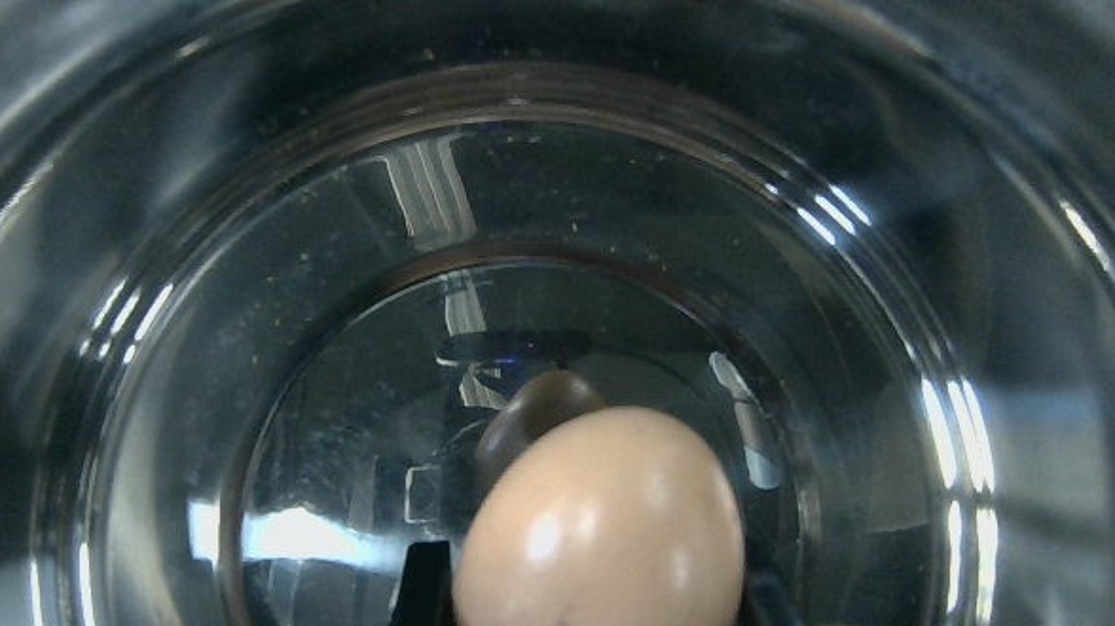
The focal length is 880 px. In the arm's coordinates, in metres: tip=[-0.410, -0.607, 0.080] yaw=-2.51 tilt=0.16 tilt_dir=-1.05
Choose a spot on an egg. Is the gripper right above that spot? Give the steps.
Egg: pixel (598, 581)
Going straight down, the gripper lands at: (581, 591)
Gap right in the image ~ -0.001 m
Gap up in the image ~ 0.013 m
Image right, in the arm's axes = (cos(yaw), sin(yaw)) = (cos(-2.51), sin(-2.51)) = (-0.807, -0.590)
Image up, in the arm's axes = (-sin(yaw), cos(yaw)) = (0.590, -0.807)
Move = gap right * image right + gap up * image up = -0.001 * (-0.807, -0.590) + 0.013 * (0.590, -0.807) = (0.008, -0.010) m
Goal = tip + move = (-0.410, -0.607) + (0.008, -0.010) = (-0.402, -0.617) m
Distance to move = sqrt(0.008**2 + (-0.010)**2) = 0.013 m
Lined up (within 0.02 m)? 0.013 < 0.02, so yes
